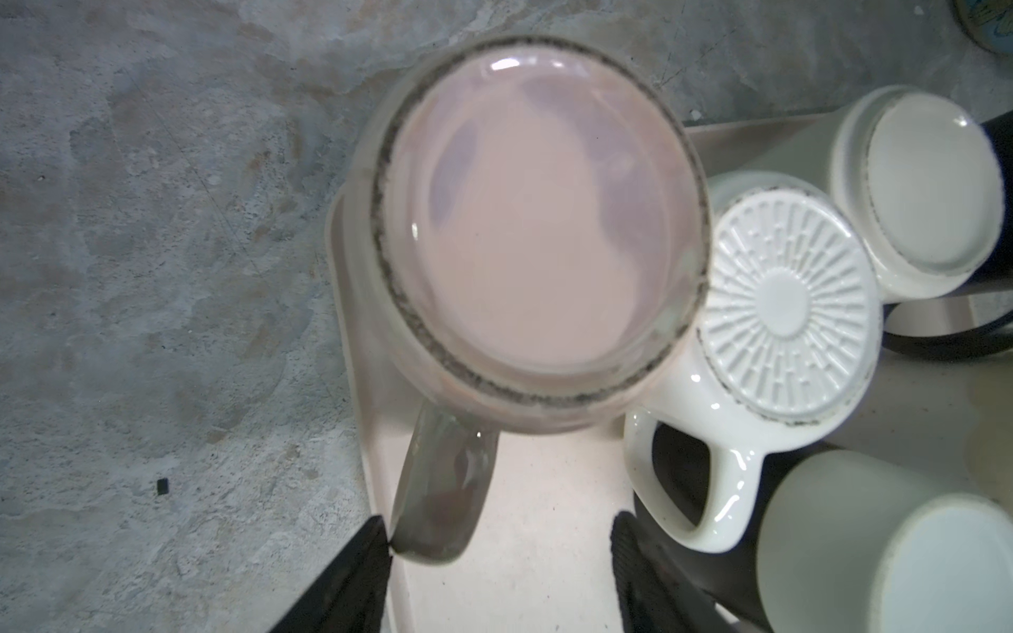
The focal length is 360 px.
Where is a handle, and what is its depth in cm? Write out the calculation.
Pixel: (445, 482)
Opposite edges: (401, 474), (484, 500)
Apparent size = √((484 − 401)² + (500 − 474)²) = 87 px
Physical size ≈ 2.1 cm
Depth = focal length × physical size ÷ apparent size = 360 × 2.1 ÷ 87 = 8.7 cm
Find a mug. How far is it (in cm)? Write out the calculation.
Pixel: (768, 376)
Opposite edges: (695, 548), (820, 193)
Apparent size = √((820 − 695)² + (548 − 193)²) = 376 px
Physical size ≈ 12.1 cm
Depth = focal length × physical size ÷ apparent size = 360 × 12.1 ÷ 376 = 11.6 cm
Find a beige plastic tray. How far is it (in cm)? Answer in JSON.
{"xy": [529, 578], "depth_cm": 18.1}
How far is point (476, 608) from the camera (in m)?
0.18
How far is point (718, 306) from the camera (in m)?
0.11
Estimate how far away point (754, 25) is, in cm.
23.1
